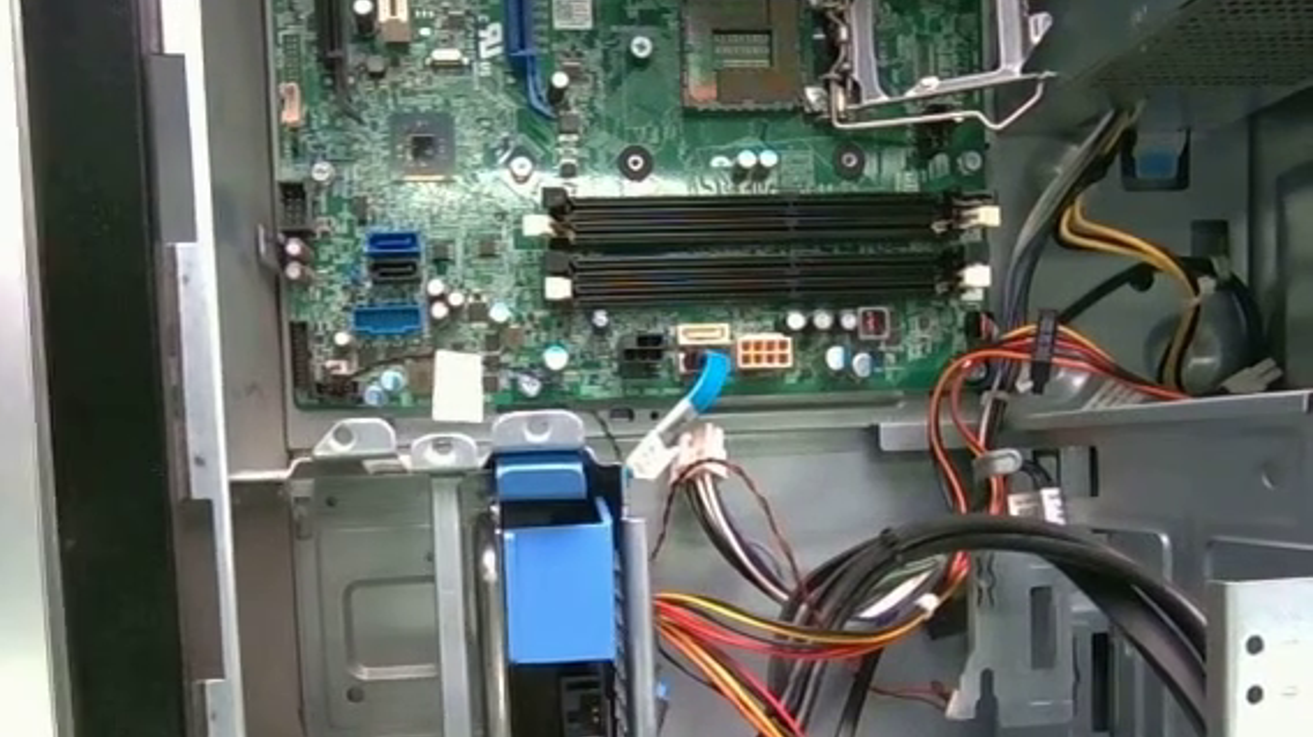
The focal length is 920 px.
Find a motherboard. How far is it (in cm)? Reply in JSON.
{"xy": [565, 167], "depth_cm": 31.3}
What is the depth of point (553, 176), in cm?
31.4
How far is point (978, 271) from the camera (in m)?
0.30
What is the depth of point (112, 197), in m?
0.15
